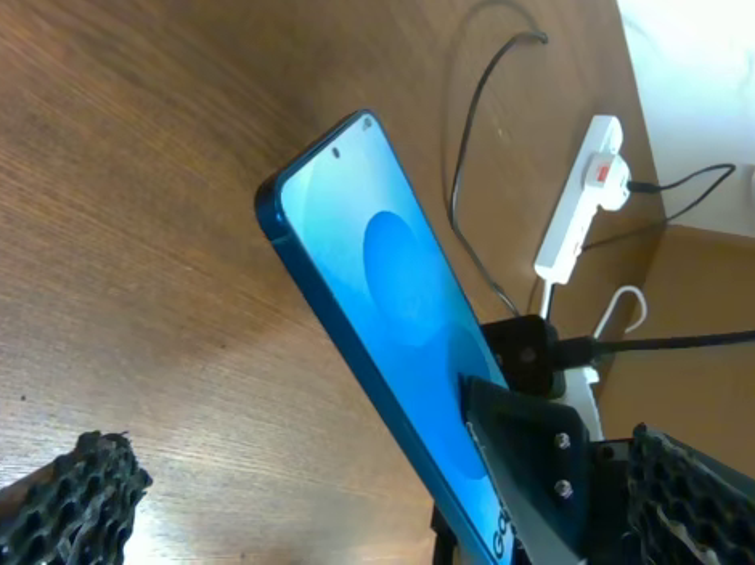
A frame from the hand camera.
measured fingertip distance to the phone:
7.2 centimetres.
